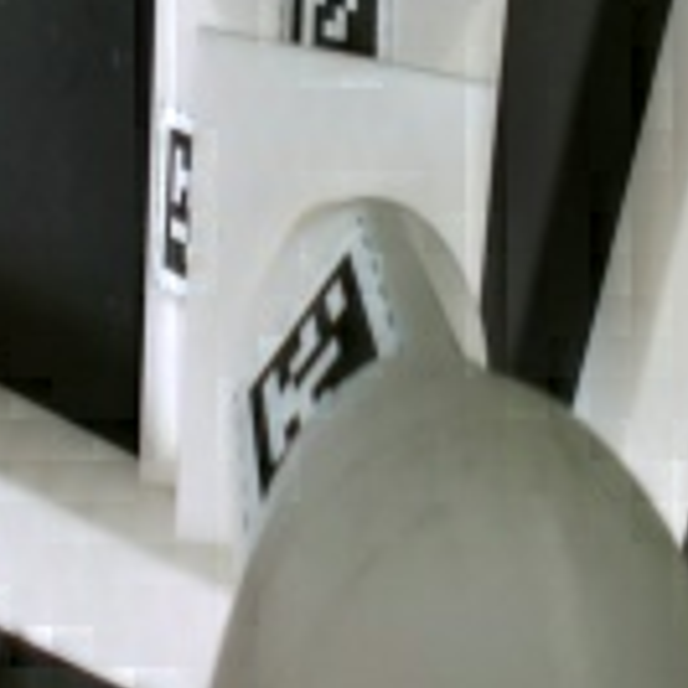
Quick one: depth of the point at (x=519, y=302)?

22 cm

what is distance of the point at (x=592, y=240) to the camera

22 cm

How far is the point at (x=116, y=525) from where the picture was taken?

19 cm

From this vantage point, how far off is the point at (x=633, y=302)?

21 cm

